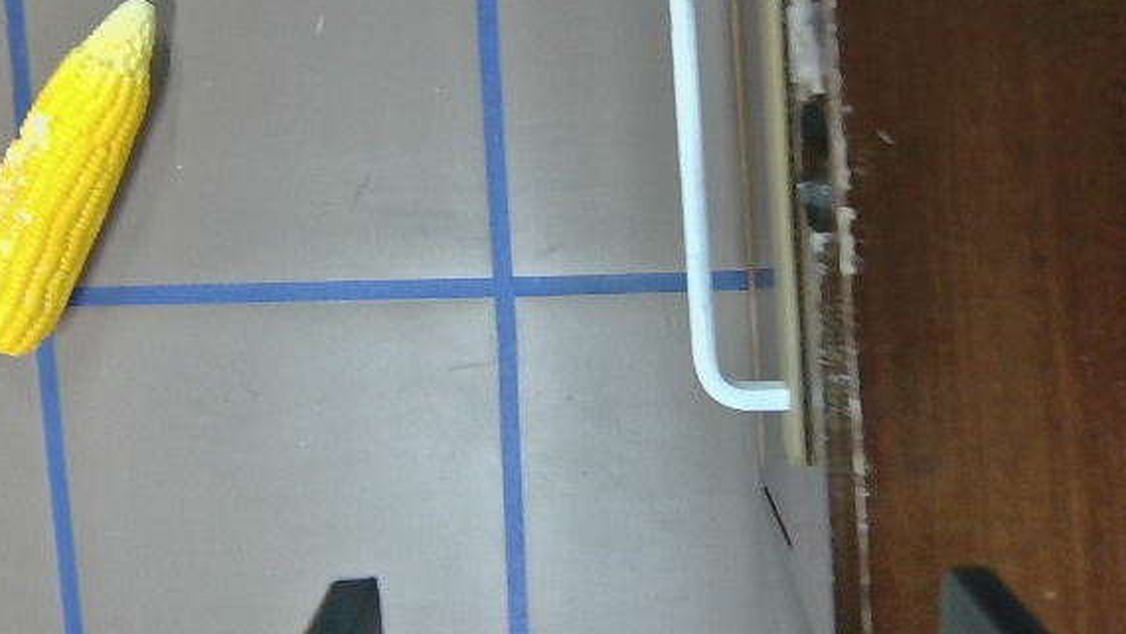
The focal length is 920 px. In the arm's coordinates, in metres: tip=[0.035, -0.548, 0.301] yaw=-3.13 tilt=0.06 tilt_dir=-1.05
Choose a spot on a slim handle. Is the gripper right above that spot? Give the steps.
Slim handle: at (694, 160)
Spot straight below the gripper: (631, 340)
Gap right in the picture ≈ 0.021 m
Gap up in the picture ≈ 0.082 m
Picture right, in the arm's axes = (cos(yaw), sin(yaw)) = (cos(-3.13), sin(-3.13)) = (-1.000, -0.012)
Picture up, in the arm's axes = (-sin(yaw), cos(yaw)) = (0.012, -1.000)
Move = gap right × picture right + gap up × picture up = 0.021 × (-1.000, -0.012) + 0.082 × (0.012, -1.000) = (-0.020, -0.082) m
Target = tip + move = (0.035, -0.548) + (-0.020, -0.082) = (0.015, -0.630) m
Distance to move = √((-0.020)² + (-0.082)²) = 0.084 m
Lined up (within 0.02 m)? 0.084 ≥ 0.02, so no
